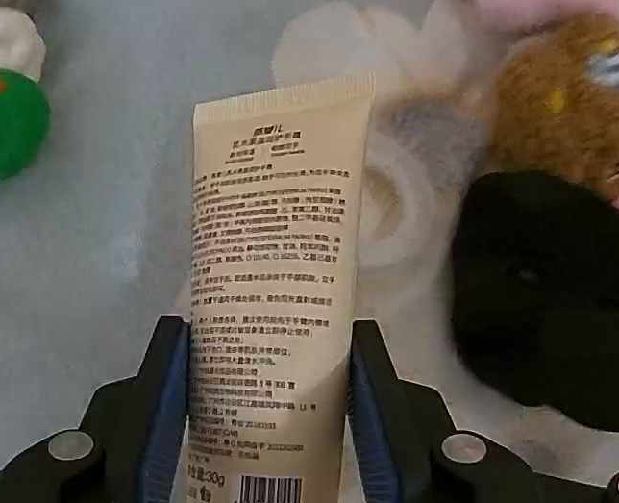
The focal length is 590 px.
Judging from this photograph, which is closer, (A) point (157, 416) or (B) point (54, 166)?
(A) point (157, 416)

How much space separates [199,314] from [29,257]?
0.252 ft

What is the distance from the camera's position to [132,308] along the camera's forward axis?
16.5 cm

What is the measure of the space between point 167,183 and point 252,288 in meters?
0.081

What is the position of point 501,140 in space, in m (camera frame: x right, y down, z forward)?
(0.067, -0.038, 0.198)

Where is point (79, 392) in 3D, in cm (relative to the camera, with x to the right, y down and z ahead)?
(-6.4, 4.0, 15.4)

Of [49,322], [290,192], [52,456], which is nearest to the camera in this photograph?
[52,456]

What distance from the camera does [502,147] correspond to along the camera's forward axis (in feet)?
0.651

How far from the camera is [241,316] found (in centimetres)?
10.9

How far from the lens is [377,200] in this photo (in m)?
0.191

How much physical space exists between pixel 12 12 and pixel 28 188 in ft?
0.199

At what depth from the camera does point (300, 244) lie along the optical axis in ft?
0.361

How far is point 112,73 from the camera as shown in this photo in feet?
0.601

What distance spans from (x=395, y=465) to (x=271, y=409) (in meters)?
0.030

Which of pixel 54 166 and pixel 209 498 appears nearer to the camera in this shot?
pixel 209 498

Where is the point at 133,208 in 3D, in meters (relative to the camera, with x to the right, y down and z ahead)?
(-0.053, -0.013, 0.173)

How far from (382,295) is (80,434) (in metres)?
0.117

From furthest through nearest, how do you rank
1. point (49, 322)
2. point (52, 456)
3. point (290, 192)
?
point (49, 322)
point (290, 192)
point (52, 456)

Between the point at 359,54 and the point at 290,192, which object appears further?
the point at 359,54

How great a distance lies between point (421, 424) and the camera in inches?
3.50

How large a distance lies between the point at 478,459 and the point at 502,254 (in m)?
0.114

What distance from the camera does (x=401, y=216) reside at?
0.628ft

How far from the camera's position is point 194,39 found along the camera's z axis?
7.59 inches
